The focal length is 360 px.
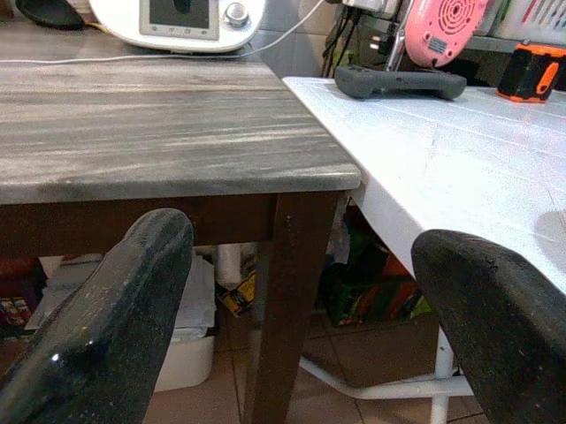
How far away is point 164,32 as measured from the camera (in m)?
0.55

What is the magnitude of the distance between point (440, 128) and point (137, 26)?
46.6 centimetres

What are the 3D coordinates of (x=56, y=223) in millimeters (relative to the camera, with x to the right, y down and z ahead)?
(-165, 8, 257)

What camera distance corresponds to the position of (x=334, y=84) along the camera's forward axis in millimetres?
568

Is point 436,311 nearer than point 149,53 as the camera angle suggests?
Yes

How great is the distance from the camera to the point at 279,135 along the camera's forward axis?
35.1 cm

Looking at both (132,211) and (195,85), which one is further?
(195,85)

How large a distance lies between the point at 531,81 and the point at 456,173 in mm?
416

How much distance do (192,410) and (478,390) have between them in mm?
883

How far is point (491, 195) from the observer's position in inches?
11.71

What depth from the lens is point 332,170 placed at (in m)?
0.30

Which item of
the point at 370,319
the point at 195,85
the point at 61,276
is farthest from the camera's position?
the point at 370,319

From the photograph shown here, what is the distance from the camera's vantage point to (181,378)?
0.84 metres

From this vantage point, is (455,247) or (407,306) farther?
(407,306)

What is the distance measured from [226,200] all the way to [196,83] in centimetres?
25.7

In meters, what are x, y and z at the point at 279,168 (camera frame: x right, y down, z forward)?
(-0.004, -0.036, 0.294)

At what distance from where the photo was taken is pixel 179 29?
557 mm

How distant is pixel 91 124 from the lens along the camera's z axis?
32.4 cm

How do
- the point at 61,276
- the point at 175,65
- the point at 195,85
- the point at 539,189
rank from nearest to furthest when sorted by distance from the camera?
the point at 539,189, the point at 195,85, the point at 175,65, the point at 61,276

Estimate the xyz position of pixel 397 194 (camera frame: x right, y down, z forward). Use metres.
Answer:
(0.089, -0.014, 0.284)

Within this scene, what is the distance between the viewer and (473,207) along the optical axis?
27.8 cm

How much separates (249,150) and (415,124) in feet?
0.77

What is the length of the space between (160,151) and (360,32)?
0.56 m
